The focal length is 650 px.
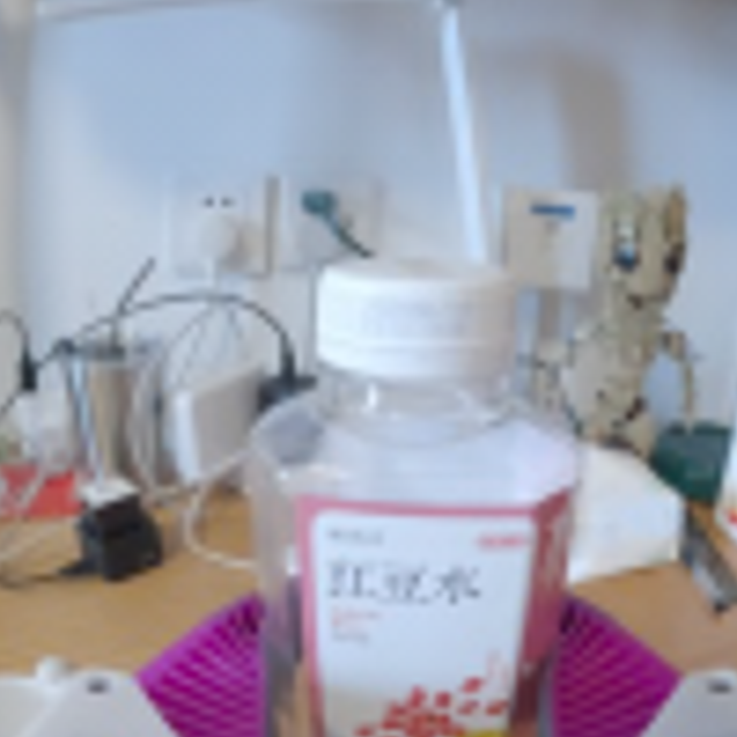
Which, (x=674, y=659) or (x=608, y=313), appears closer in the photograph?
(x=674, y=659)

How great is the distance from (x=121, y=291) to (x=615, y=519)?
1.411 feet

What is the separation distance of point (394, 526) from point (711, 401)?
24.64 inches

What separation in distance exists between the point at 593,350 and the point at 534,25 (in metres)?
0.290

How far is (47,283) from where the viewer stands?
52.1 cm

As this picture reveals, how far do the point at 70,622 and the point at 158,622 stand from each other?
0.177ft

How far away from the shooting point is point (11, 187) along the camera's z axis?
49.4cm

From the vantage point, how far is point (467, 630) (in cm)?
10.3

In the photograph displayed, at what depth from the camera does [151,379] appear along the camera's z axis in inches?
16.72

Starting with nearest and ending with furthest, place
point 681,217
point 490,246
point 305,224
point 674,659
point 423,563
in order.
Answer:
point 423,563 < point 674,659 < point 681,217 < point 490,246 < point 305,224

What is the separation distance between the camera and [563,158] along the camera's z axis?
0.534 meters

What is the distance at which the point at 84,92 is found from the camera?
1.564ft

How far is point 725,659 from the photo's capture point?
29.7 centimetres

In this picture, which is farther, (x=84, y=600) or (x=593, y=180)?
(x=593, y=180)

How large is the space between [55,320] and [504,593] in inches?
20.99

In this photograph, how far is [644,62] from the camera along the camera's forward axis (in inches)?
20.22

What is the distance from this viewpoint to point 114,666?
298mm

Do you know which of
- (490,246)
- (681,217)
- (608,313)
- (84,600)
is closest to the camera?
(84,600)

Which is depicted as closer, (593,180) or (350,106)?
(350,106)

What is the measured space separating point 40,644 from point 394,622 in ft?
0.972

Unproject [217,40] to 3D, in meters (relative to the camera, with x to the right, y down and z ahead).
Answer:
(-0.129, -0.269, 0.475)

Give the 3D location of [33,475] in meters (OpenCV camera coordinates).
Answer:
(-0.280, 0.092, 0.482)

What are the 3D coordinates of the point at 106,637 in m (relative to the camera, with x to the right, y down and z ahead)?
(-0.148, 0.152, 0.318)
